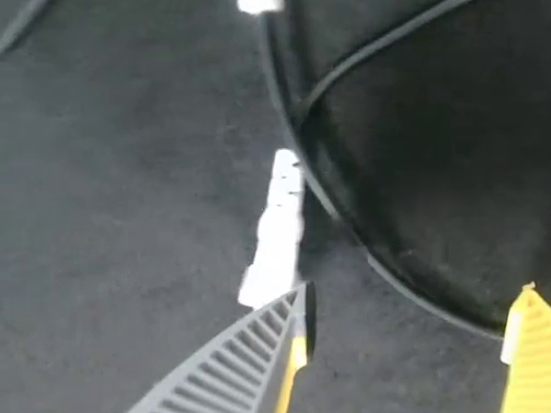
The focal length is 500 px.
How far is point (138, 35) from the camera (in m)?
0.13
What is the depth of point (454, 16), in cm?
11.3
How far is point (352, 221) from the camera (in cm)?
13.4
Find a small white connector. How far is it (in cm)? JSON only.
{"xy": [274, 257], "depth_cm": 13.0}
